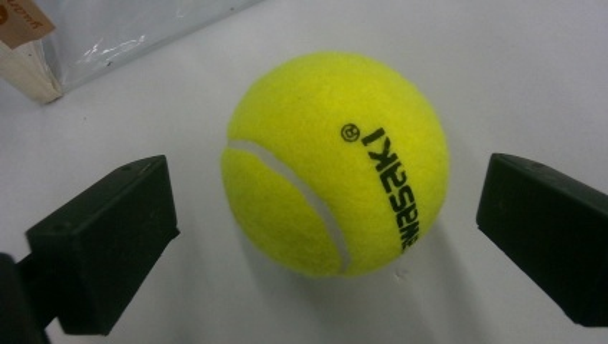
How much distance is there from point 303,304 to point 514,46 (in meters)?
0.147

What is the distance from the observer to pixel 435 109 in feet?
0.449

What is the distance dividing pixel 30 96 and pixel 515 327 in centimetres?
22.1

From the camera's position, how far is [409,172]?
0.236 ft

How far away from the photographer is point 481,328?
0.381 feet

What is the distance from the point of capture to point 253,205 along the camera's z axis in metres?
0.079

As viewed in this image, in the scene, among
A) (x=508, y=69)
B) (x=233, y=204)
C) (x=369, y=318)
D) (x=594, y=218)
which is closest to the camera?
(x=594, y=218)

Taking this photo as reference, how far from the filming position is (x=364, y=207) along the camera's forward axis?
0.071 metres

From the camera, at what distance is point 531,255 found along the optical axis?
0.074 m

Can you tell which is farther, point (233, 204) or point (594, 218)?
point (233, 204)

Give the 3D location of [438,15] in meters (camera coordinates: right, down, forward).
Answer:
(0.064, -0.074, 0.147)

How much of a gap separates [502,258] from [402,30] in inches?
4.26

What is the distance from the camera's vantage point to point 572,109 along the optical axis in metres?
0.134

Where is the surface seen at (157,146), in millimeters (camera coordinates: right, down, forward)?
(-65, -11, 139)

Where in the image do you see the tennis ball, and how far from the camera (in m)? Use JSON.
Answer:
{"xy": [333, 164], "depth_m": 0.070}

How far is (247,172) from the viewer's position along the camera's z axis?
7.8 centimetres

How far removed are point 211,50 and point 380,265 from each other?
124 mm

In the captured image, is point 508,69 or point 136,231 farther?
point 508,69
